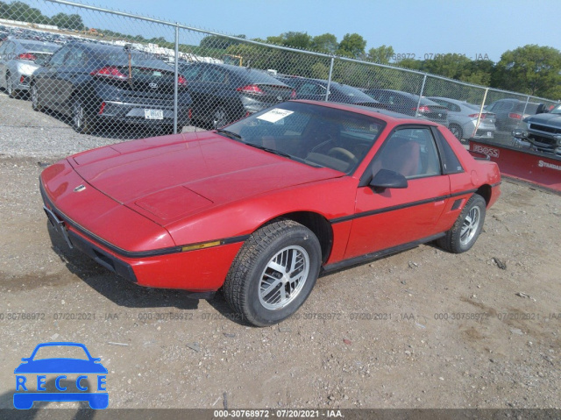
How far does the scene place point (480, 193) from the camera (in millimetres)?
5074

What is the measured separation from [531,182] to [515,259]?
14.6 ft

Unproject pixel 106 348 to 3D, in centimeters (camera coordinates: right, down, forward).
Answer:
(-106, 84, 268)

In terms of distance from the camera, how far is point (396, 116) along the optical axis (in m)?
4.09

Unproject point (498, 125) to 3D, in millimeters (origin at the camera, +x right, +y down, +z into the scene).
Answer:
(6562, -2535, 13242)

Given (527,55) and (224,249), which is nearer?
(224,249)

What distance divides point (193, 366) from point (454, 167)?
10.4 feet

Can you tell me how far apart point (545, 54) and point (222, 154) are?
43.2m

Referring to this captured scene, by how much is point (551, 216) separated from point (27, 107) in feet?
34.4

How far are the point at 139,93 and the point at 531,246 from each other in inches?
241

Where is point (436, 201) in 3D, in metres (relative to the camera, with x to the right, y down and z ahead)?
(1.46, -0.08, 4.10)

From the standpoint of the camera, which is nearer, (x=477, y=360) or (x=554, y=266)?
(x=477, y=360)

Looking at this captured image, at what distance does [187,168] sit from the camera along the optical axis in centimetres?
322

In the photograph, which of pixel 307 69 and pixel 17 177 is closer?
pixel 17 177

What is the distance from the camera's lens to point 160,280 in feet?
8.36

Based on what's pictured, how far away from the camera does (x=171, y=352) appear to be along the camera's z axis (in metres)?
2.73

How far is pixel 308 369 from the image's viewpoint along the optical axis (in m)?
2.76

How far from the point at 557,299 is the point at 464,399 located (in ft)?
7.33

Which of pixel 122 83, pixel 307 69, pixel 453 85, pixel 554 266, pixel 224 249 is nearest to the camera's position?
pixel 224 249

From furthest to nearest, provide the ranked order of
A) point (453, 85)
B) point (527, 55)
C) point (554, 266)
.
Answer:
point (527, 55)
point (453, 85)
point (554, 266)

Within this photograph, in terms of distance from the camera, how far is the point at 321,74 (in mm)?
8766

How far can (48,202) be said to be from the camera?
3.10 metres

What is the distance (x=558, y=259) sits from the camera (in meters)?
5.41
